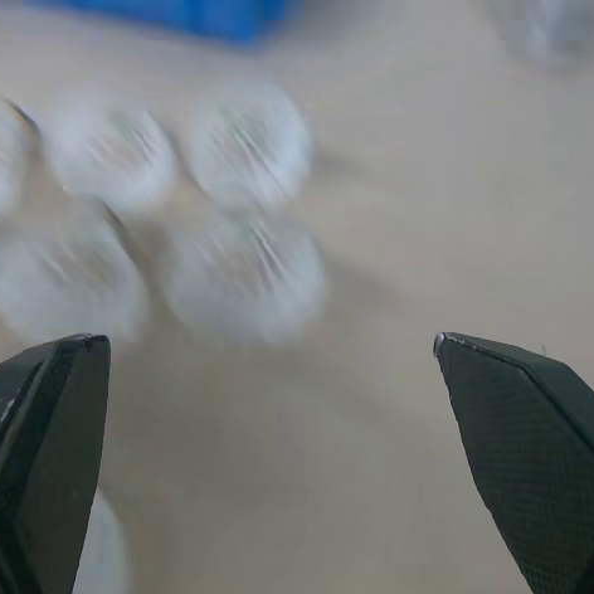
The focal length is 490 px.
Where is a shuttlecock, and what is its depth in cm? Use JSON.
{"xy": [244, 282], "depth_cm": 22.4}
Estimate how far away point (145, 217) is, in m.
0.26
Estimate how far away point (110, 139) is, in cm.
29.8
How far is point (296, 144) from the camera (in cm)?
26.8
